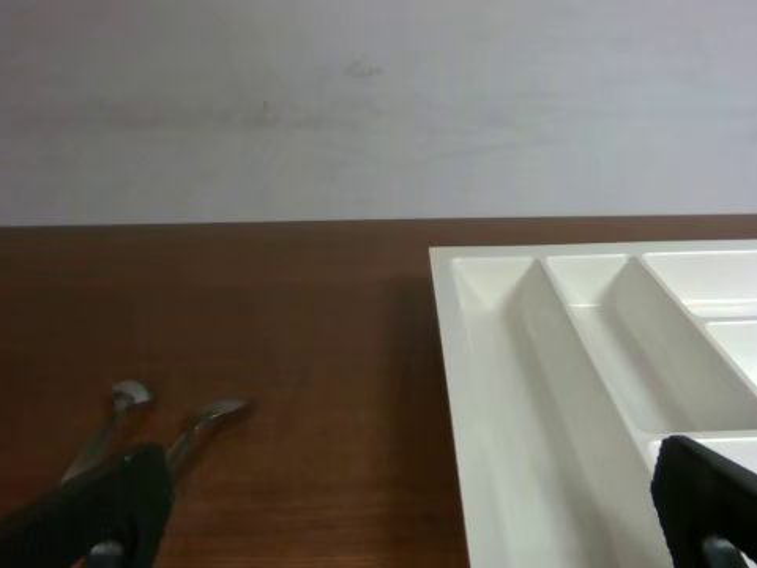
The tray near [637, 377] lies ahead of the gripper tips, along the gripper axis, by 238 mm.
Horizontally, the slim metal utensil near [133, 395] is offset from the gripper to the left.
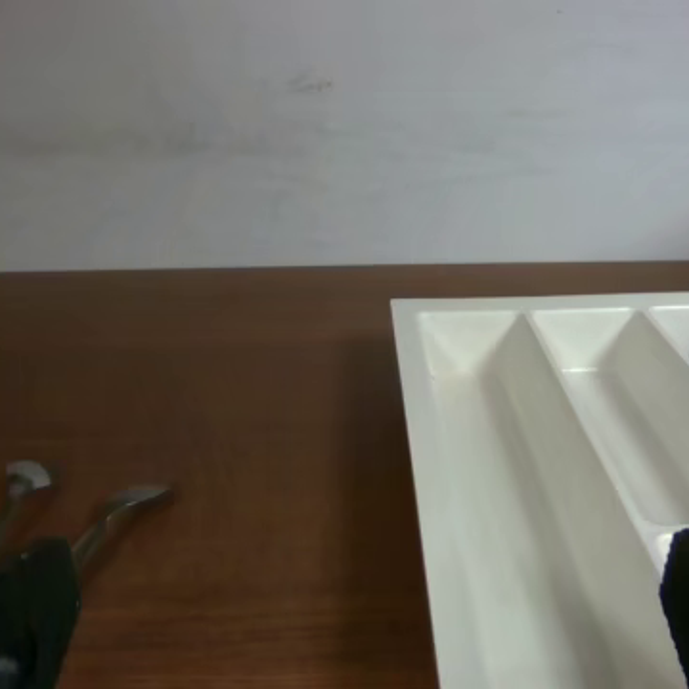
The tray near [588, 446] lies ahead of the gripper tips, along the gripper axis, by 186 mm.
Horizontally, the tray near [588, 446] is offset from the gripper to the right.
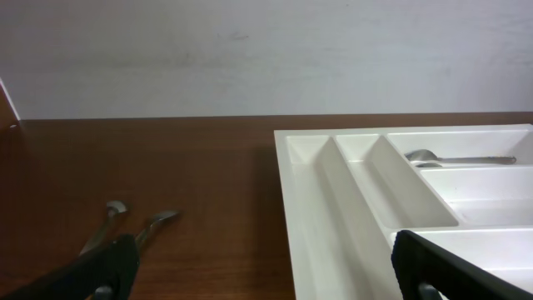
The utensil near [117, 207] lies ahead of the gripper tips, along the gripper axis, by 213 mm.
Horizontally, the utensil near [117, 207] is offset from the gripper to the left.
